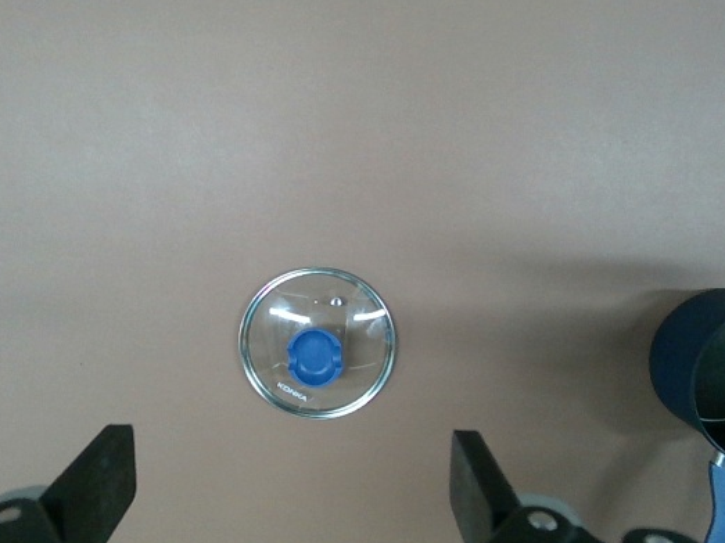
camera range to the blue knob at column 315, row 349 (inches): 21.1
